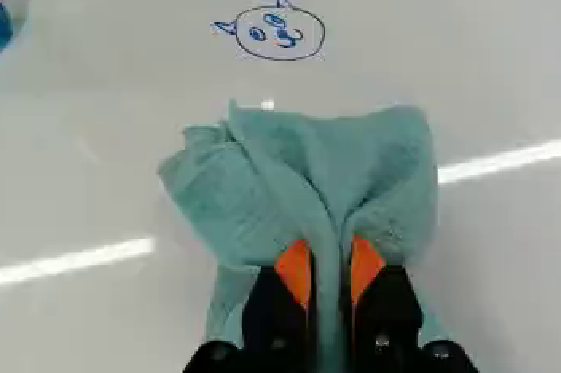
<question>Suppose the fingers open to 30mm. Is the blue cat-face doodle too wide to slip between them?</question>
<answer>Yes</answer>
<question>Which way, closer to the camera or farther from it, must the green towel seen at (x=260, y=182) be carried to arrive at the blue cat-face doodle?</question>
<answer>farther</answer>
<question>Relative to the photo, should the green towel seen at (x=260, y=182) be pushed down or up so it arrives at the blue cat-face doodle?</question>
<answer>up</answer>
